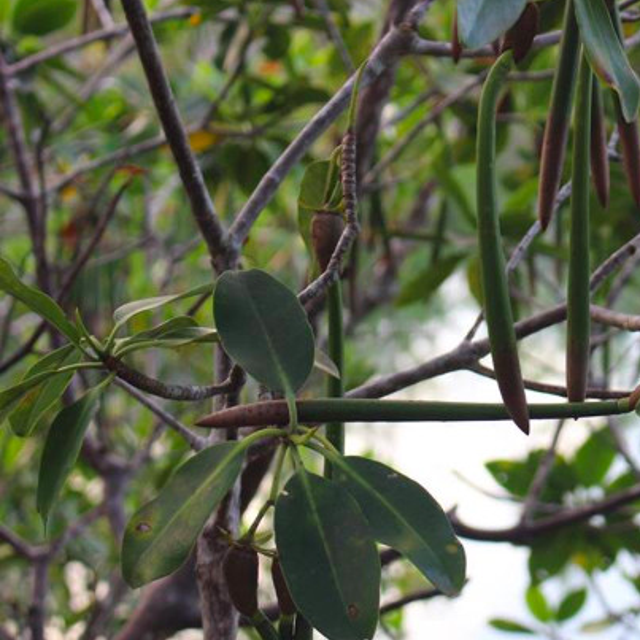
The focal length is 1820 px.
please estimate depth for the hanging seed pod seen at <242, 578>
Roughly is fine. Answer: around 98 centimeters
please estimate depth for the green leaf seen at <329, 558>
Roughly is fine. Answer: around 94 centimeters
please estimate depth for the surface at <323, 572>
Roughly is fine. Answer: around 93 centimeters
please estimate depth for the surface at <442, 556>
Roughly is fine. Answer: around 95 centimeters
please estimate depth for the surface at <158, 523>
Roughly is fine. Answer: around 94 centimeters
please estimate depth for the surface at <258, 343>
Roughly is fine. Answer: around 96 centimeters
